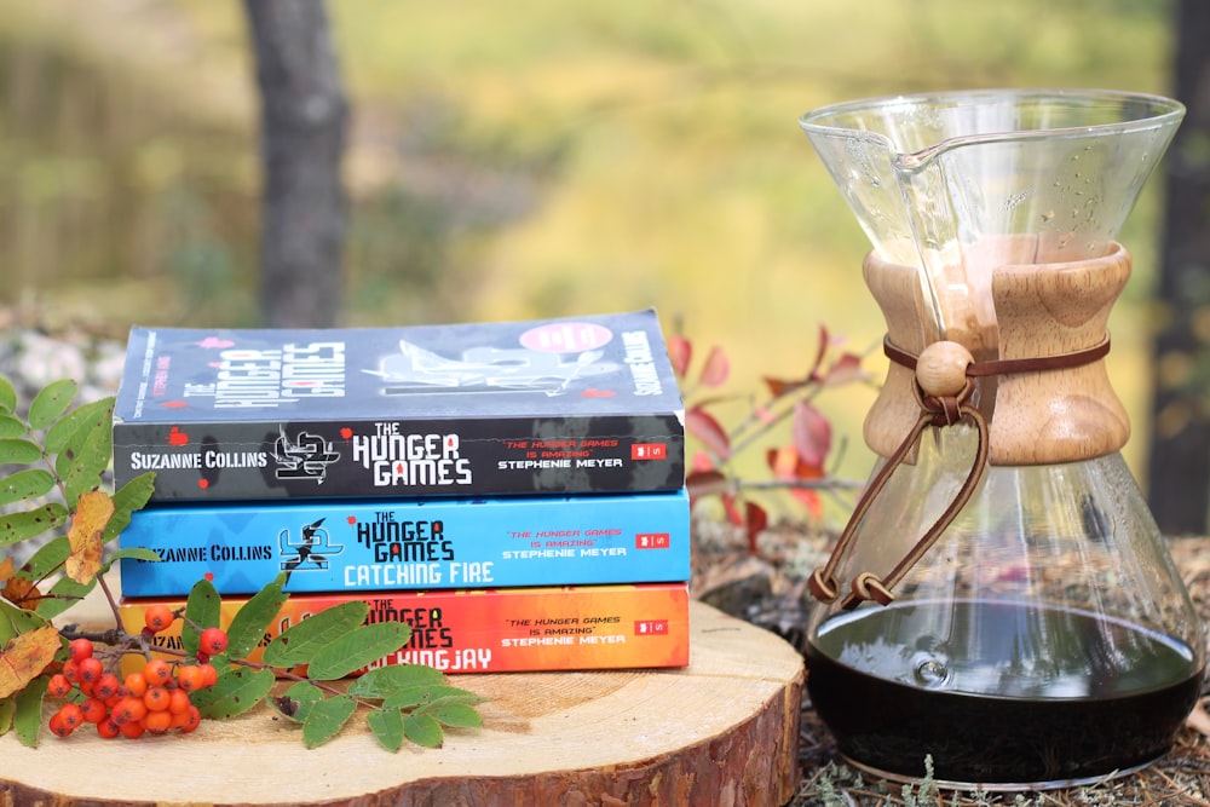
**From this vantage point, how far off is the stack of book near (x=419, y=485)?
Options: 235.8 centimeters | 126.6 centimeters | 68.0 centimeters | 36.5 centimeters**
68.0 centimeters

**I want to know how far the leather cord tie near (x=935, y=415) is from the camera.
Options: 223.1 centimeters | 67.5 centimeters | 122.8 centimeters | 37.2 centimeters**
67.5 centimeters

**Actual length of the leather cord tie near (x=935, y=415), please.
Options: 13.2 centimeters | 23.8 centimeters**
13.2 centimeters

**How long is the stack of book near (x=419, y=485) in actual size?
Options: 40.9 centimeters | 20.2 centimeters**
20.2 centimeters

